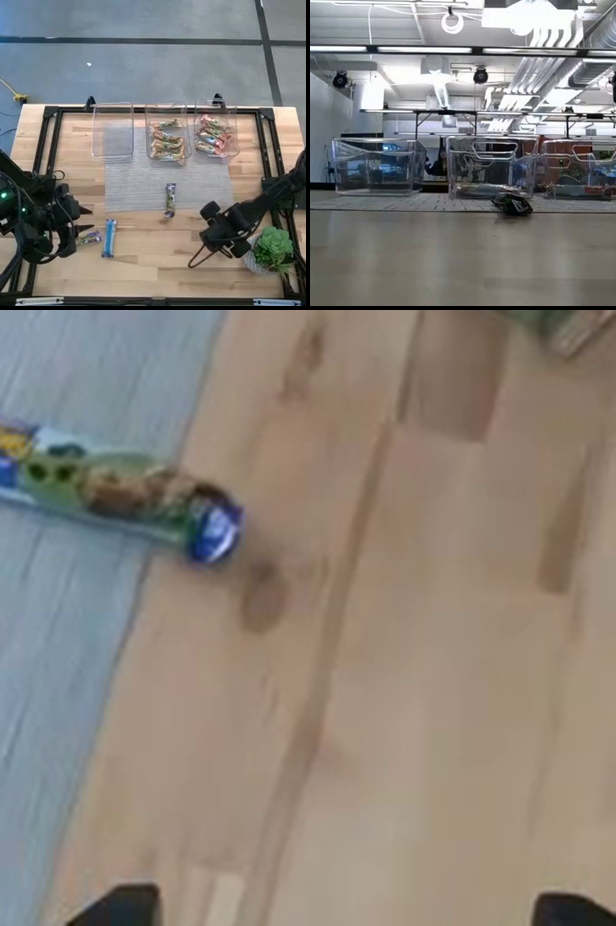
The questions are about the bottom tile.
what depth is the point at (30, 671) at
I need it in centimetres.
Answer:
about 41.5cm
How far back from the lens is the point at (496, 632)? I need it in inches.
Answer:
about 17.5in
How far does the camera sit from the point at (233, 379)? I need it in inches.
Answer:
about 19.6in
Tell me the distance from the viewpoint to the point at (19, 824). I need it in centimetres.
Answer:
about 38.4cm
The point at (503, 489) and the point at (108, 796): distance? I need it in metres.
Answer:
about 0.205m
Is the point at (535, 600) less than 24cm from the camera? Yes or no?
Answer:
no
